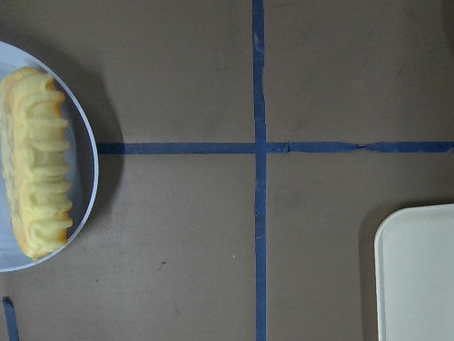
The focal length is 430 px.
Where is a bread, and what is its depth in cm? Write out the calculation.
Location: (31, 124)
Endpoints: (30, 68), (38, 258)
Size in pixels = √((38 − 30)² + (258 − 68)²) = 190 px
True size ≈ 15.1 cm
Distance from the camera = focal length × true size / size in pixels = 430 × 15.1 / 190 = 34.2 cm
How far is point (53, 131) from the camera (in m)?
0.329
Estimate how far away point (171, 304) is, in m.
0.417
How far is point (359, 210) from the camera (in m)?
0.401
